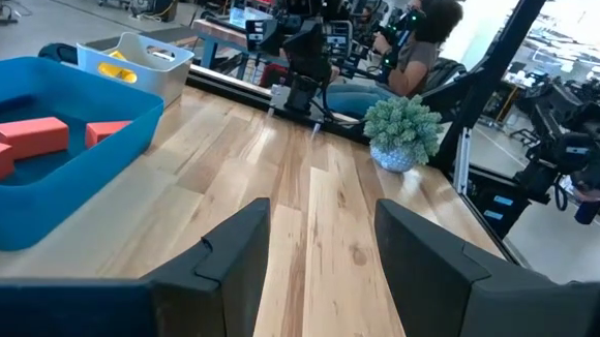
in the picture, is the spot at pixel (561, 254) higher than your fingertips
No.
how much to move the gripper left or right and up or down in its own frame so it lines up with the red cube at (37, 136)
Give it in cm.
You'd move 28.7 centimeters left and 4.4 centimeters down.
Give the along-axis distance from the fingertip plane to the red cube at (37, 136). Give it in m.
About 0.241 meters along the axis.
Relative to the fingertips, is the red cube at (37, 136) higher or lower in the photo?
The red cube at (37, 136) is higher in the photo.
